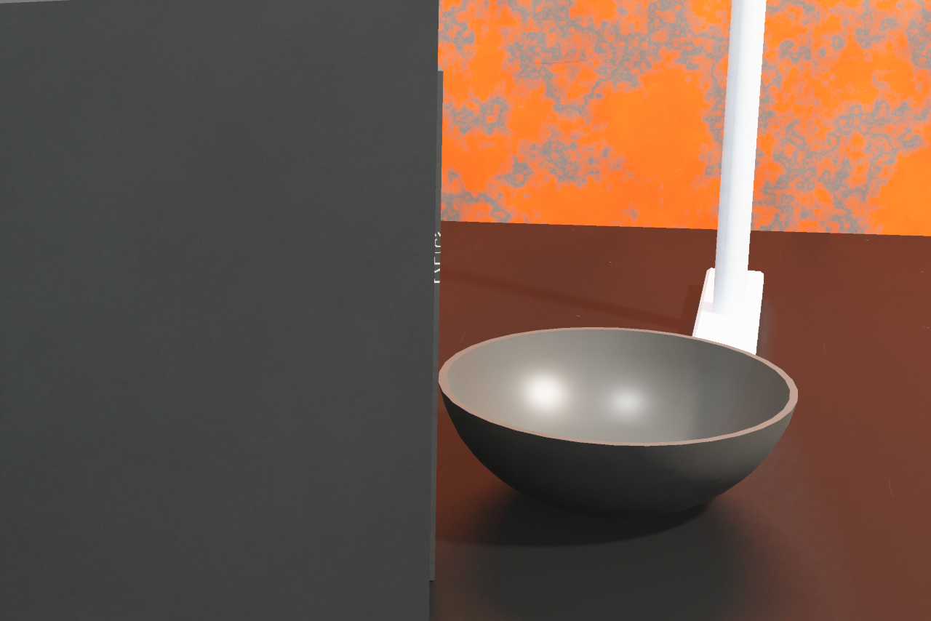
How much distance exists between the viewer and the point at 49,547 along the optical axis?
368 mm

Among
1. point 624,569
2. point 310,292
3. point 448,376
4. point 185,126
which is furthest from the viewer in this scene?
point 448,376

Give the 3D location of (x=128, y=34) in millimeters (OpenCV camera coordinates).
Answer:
(-66, -54, 348)

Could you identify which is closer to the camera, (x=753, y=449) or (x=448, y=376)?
(x=753, y=449)

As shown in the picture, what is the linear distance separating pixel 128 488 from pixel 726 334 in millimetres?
504

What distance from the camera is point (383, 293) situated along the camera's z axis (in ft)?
1.286

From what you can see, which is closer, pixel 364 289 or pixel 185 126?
pixel 185 126

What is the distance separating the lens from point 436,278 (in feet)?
1.878

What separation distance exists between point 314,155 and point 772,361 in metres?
0.499

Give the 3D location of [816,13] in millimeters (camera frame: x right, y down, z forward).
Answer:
(204, -173, 1039)

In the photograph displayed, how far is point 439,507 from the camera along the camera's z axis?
665 mm

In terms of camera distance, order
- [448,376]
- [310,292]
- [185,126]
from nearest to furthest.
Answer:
[185,126]
[310,292]
[448,376]

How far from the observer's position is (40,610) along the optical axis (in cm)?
37.1

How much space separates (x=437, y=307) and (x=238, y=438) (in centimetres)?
19.8

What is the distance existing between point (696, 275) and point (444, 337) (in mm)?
182

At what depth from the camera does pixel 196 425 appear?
37.8 cm

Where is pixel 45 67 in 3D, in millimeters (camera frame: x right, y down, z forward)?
(-80, -46, 341)

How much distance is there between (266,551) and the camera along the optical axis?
0.394m

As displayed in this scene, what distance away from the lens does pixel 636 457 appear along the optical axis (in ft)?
2.008

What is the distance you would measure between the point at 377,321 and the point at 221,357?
0.122ft

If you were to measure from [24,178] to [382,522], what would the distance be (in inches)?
4.63

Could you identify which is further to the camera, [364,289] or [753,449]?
[753,449]

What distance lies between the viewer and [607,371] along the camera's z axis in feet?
2.409
